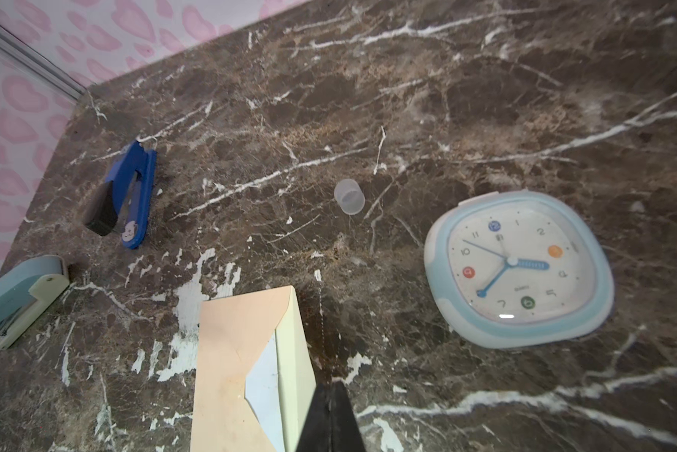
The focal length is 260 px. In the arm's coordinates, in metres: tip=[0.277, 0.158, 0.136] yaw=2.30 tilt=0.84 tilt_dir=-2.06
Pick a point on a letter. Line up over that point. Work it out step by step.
Letter: pixel (266, 375)
Where the gripper would land: (382, 340)
Error right in the picture ≈ -0.107 m
Error up in the picture ≈ -0.029 m
Picture right, in the arm's axes = (cos(yaw), sin(yaw)) = (cos(2.30), sin(2.30)) = (-0.666, 0.746)
Picture up, in the arm's axes = (-sin(yaw), cos(yaw)) = (-0.746, -0.666)
Move = error right * picture right + error up * picture up = -0.107 * (-0.666, 0.746) + (-0.029) * (-0.746, -0.666) = (0.093, -0.061) m
Goal = tip + move = (0.277, 0.158) + (0.093, -0.061) = (0.370, 0.097) m
Distance to move = sqrt(0.093^2 + (-0.061)^2) = 0.111 m
Lined up already (within 0.02 m)? 0.111 >= 0.02, so no
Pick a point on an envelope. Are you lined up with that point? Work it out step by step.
Envelope: pixel (233, 356)
Where the gripper would land: (382, 340)
Error right in the picture ≈ -0.146 m
Error up in the picture ≈ -0.016 m
Picture right, in the arm's axes = (cos(yaw), sin(yaw)) = (cos(2.30), sin(2.30)) = (-0.666, 0.746)
Picture up, in the arm's axes = (-sin(yaw), cos(yaw)) = (-0.746, -0.666)
Move = error right * picture right + error up * picture up = -0.146 * (-0.666, 0.746) + (-0.016) * (-0.746, -0.666) = (0.109, -0.098) m
Goal = tip + move = (0.277, 0.158) + (0.109, -0.098) = (0.386, 0.060) m
Distance to move = sqrt(0.109^2 + (-0.098)^2) = 0.147 m
Lined up (within 0.02 m)? 0.147 >= 0.02, so no
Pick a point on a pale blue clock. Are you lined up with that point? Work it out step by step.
Pale blue clock: pixel (518, 269)
Where the gripper would land: (382, 340)
Error right in the picture ≈ 0.097 m
Error up in the picture ≈ 0.046 m
Picture right, in the arm's axes = (cos(yaw), sin(yaw)) = (cos(2.30), sin(2.30)) = (-0.666, 0.746)
Picture up, in the arm's axes = (-sin(yaw), cos(yaw)) = (-0.746, -0.666)
Move = error right * picture right + error up * picture up = 0.097 * (-0.666, 0.746) + 0.046 * (-0.746, -0.666) = (-0.099, 0.042) m
Goal = tip + move = (0.277, 0.158) + (-0.099, 0.042) = (0.178, 0.200) m
Distance to move = sqrt((-0.099)^2 + 0.042^2) = 0.108 m
Lined up (within 0.02 m)? 0.108 >= 0.02, so no
